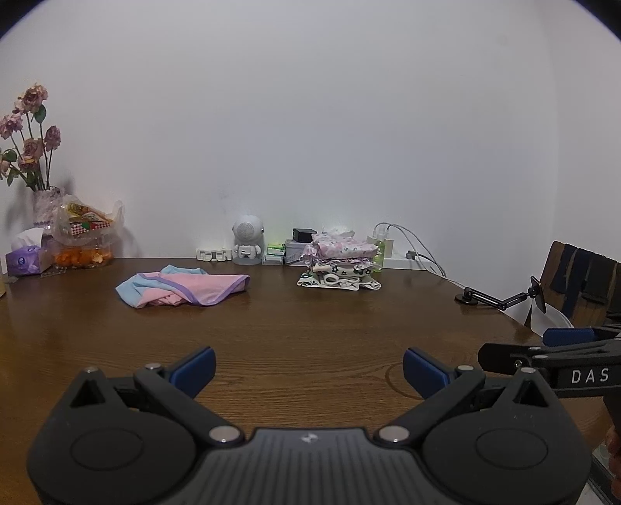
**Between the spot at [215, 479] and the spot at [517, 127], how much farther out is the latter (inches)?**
Roughly 29.9 inches

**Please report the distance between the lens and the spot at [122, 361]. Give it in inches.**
Roughly 11.5 inches

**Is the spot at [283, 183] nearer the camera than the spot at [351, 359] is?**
No

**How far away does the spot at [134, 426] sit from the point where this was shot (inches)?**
Roughly 2.2 inches

